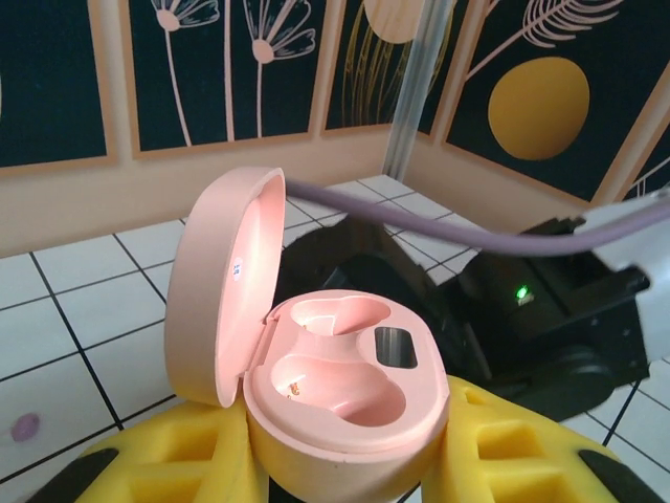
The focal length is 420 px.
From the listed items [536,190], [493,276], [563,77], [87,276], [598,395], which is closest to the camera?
[598,395]

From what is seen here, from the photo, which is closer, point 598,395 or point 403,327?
point 403,327

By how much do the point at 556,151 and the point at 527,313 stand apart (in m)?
0.674

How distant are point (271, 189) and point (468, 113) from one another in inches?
33.14

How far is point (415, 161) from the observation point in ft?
3.147

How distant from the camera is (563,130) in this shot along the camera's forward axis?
2.376 ft

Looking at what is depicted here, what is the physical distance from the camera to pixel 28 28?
426 mm

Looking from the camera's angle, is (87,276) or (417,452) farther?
(87,276)

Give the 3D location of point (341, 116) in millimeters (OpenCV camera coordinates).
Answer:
(17, -267, 807)

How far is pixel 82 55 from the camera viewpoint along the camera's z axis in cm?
46.7

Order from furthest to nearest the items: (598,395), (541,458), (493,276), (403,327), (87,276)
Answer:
1. (87,276)
2. (493,276)
3. (598,395)
4. (403,327)
5. (541,458)

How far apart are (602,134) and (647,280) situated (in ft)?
2.110

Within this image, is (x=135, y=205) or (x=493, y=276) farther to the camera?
(x=135, y=205)

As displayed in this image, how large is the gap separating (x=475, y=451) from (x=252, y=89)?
2.165 ft

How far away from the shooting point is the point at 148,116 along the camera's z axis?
551 millimetres

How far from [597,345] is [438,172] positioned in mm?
790

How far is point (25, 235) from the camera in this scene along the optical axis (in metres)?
0.518

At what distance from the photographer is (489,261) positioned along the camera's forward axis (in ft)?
0.715

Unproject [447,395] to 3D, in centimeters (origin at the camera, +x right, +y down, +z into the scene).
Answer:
(2.1, 2.6, 7.6)

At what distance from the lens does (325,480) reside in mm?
66

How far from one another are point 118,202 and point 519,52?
2.361ft

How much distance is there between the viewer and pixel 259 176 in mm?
78

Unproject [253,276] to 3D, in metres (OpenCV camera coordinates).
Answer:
(-0.020, 0.006, 0.104)
